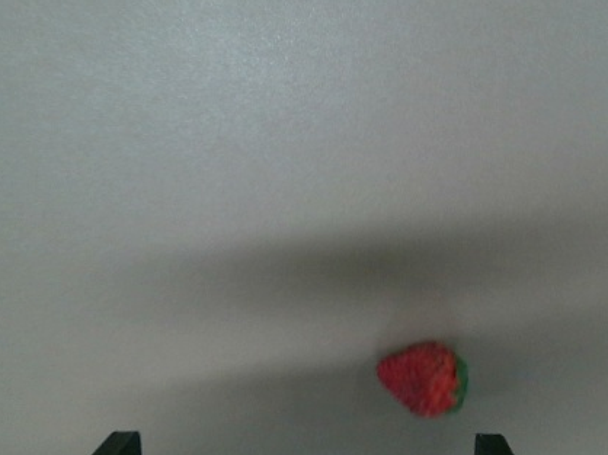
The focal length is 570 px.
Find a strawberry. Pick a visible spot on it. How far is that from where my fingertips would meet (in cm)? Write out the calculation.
Where the fingertips would meet: pixel (309, 446), depth ≈ 16.4 cm
Strawberry: pixel (425, 375), depth ≈ 23.4 cm
Forward = object depth - fingertip depth = 23.4 - 16.4 = 7.0 cm
Right of the fingertips ≈ 4.4 cm
Down from the fingertips ≈ -0.3 cm
Total distance = sqrt(forward^2 + right^2 + down^2) = sqrt(7.0^2 + 4.4^2 + (-0.3)^2) = 8.3 cm
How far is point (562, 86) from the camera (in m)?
0.244
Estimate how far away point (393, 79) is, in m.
0.239
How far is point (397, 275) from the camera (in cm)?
25.1
